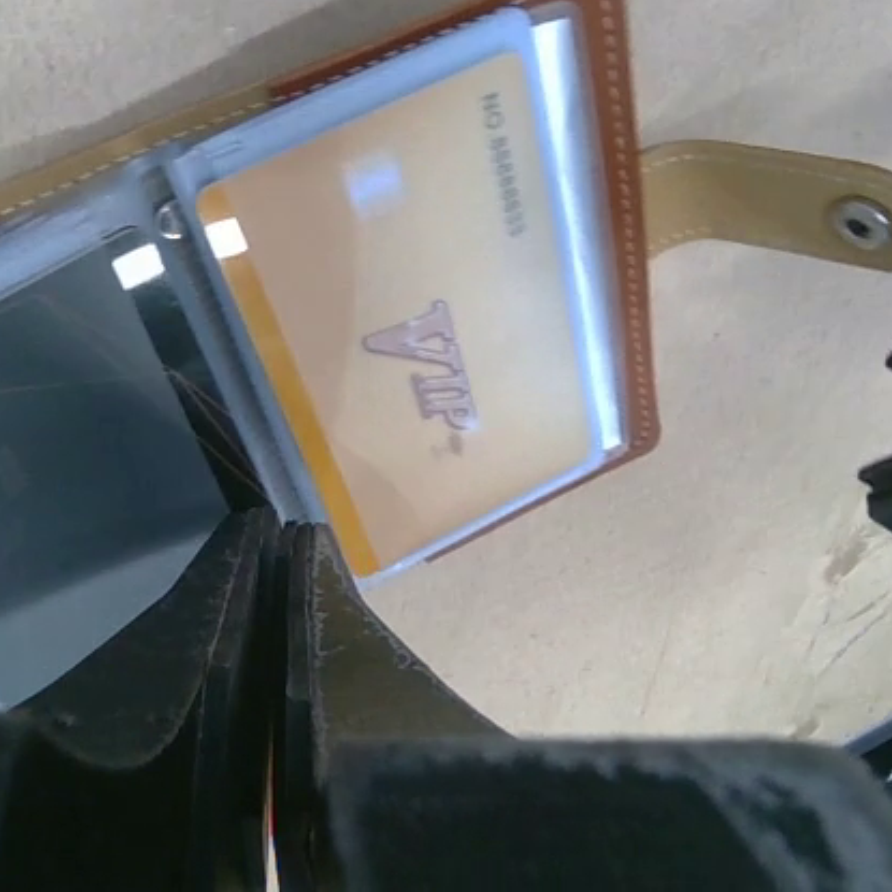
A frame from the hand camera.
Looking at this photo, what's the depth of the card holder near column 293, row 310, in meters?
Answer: Around 0.142 m.
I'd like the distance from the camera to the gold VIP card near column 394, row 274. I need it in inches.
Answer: Around 5.8 in.
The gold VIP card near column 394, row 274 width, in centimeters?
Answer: Around 5.4 cm.
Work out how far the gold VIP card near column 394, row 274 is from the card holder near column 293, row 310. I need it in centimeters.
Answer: Around 1.7 cm.
